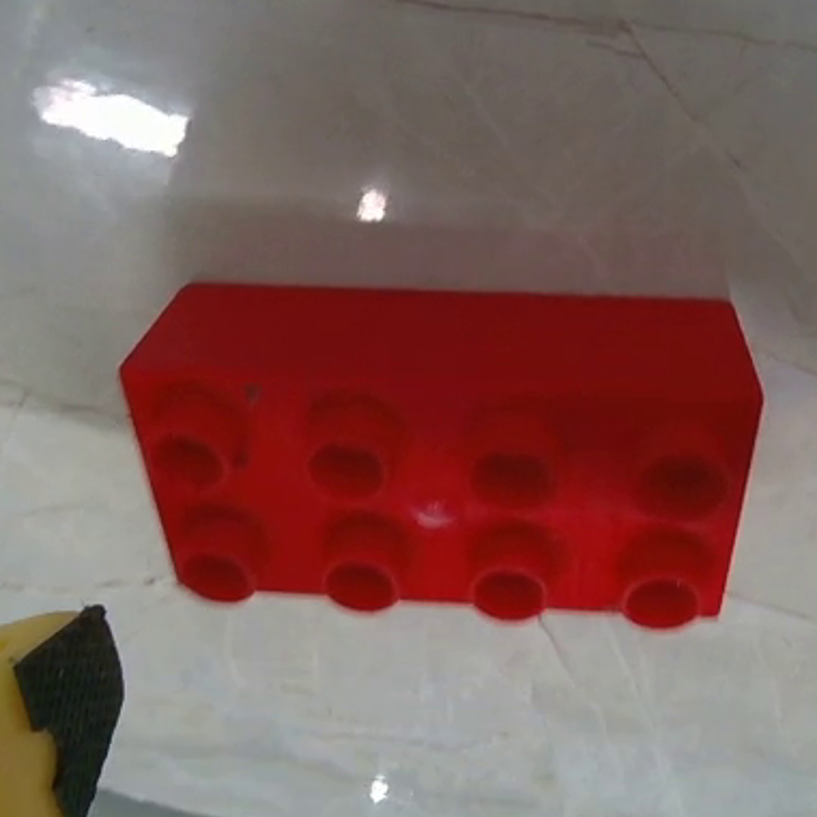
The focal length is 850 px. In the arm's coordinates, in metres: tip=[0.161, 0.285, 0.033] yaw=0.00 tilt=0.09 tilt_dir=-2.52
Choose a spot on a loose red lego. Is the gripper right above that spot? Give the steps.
Loose red lego: pixel (441, 448)
Where the gripper would land: (498, 645)
Gap right in the picture ≈ -0.005 m
Gap up in the picture ≈ 0.024 m
Picture right, in the arm's axes = (cos(yaw), sin(yaw)) = (cos(0.00), sin(0.00)) = (1.000, 0.000)
Picture up, in the arm's axes = (-sin(yaw), cos(yaw)) = (0.000, 1.000)
Move = gap right × picture right + gap up × picture up = -0.005 × (1.000, 0.000) + 0.024 × (0.000, 1.000) = (-0.005, 0.024) m
Goal = tip + move = (0.161, 0.285) + (-0.005, 0.024) = (0.156, 0.309) m
Distance to move = √((-0.005)² + 0.024²) = 0.025 m
Lined up (within 0.02 m)? 0.025 ≥ 0.02, so no
